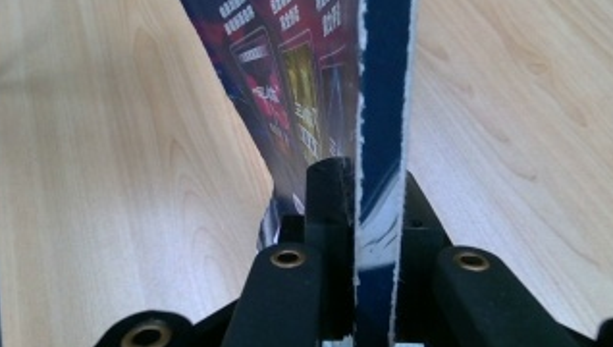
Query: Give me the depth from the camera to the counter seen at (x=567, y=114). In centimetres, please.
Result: roughly 30.1 centimeters
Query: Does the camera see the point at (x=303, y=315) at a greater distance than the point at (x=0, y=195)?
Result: no
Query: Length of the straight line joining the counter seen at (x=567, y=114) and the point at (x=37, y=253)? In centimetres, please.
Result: roughly 39.1 centimeters
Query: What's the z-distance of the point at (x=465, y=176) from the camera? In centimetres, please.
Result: roughly 28.7 centimeters
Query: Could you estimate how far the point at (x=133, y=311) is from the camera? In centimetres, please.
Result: roughly 26.8 centimeters
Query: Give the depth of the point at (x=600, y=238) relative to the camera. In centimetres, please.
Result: roughly 25.9 centimeters
